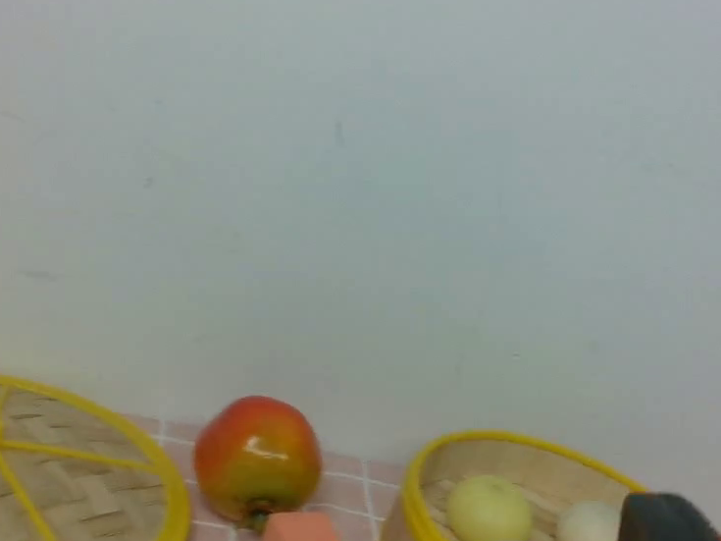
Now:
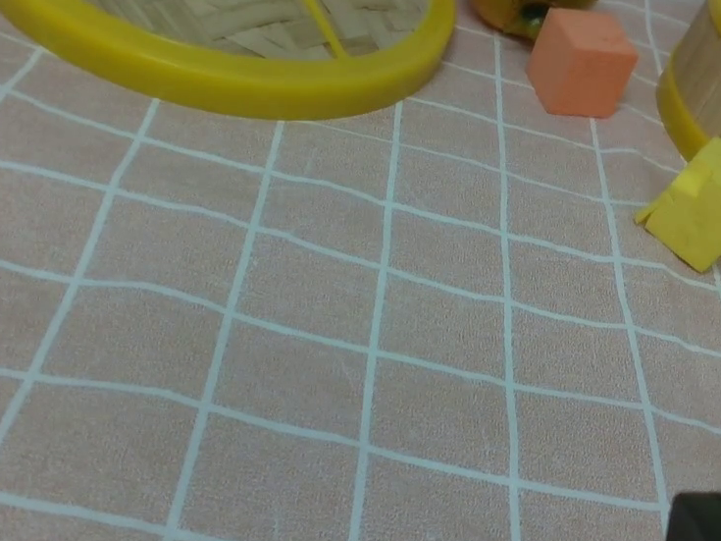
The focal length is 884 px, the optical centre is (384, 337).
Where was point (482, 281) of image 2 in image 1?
out of view
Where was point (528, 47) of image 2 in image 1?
[258, 538]
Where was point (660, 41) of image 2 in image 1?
[376, 507]
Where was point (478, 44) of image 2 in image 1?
[214, 538]
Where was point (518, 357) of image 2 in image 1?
out of view
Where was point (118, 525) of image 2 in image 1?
out of view
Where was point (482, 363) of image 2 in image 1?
out of view
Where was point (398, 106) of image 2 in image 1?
out of view
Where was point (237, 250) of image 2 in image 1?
out of view
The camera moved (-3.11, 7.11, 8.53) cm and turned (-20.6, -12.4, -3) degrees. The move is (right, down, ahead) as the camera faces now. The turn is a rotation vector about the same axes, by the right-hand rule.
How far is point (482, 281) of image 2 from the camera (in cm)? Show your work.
In image 1: out of view, so can't triangulate
Depth by eye ≈ 32.7 cm
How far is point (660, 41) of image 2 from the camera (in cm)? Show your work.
In image 1: (376, 507)
Lens distortion: small
With the camera's turn undone = (376, 507) rotated by (20.6, 12.4, 3) degrees = (571, 189)
Shift in y = 189 - 41 = 148 px
Pixels from centre = 189 - 337 = -148 px
Depth = (focal length · move down - pixels from centre · move ahead) / shift = (884 · 7.11 - (-148) · 8.53) / 148 = (6285.24 - (-1262.44)) / 148 = 7547.68 / 148 = 51.0 cm
